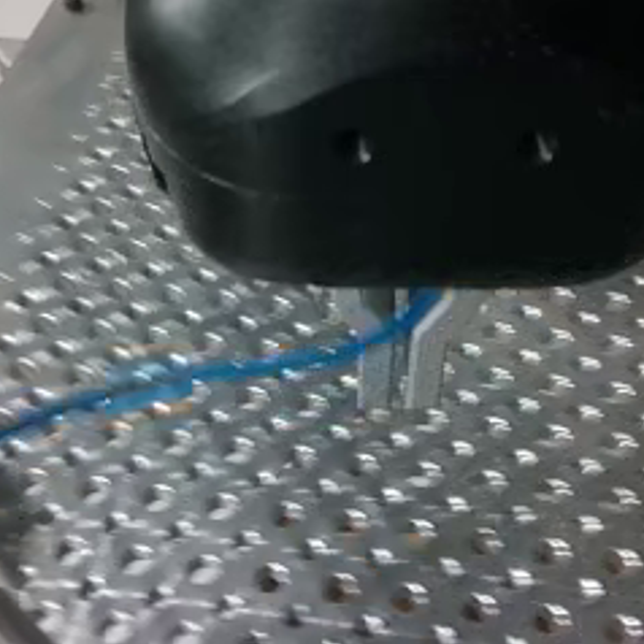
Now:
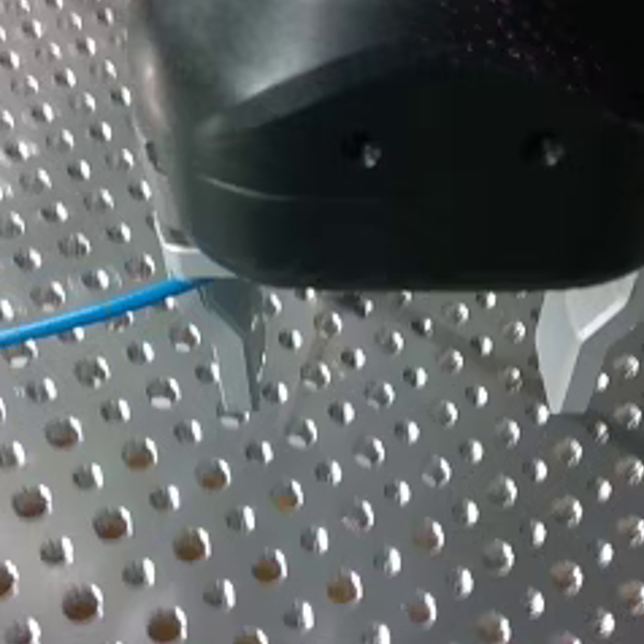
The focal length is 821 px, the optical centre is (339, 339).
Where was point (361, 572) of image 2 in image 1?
out of view
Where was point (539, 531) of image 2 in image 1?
out of view
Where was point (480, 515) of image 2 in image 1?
out of view
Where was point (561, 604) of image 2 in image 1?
out of view
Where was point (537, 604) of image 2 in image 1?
out of view
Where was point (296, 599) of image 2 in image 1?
out of view
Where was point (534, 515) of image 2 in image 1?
out of view
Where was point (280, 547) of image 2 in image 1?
out of view
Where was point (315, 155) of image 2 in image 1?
on the gripper
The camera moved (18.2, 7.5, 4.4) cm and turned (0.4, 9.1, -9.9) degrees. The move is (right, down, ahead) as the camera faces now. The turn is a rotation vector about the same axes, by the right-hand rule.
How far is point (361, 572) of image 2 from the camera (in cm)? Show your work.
Same point in image 1: out of view, so can't triangulate
Estimated depth ≈ 21.5 cm
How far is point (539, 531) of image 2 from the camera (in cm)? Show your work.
Same point in image 1: out of view, so can't triangulate
Estimated depth ≈ 23.5 cm
